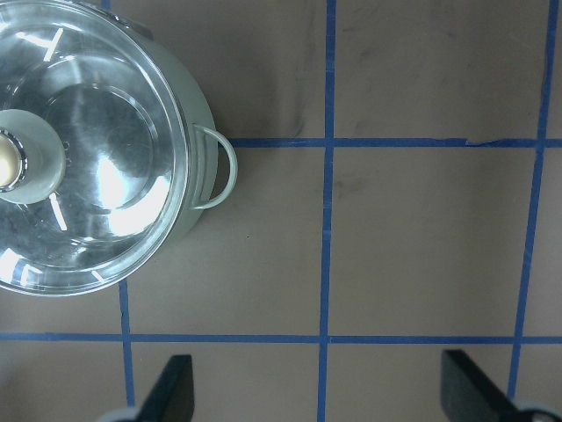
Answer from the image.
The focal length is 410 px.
what sideways move puts the gripper in line with the lid at (x=114, y=176), in millimeters? Tell me briefly. 189mm left to line up with the lid at (x=114, y=176).
What's the forward offset of the lid at (x=114, y=176) from the fingertips along the tool axis, in millimeters? Tell me briefly. 272mm in the pointing direction.
Robot, how far up or down in your own frame do you need to shift to line up with the lid at (x=114, y=176), in millimeters? Tell me briefly. Just 70mm up.
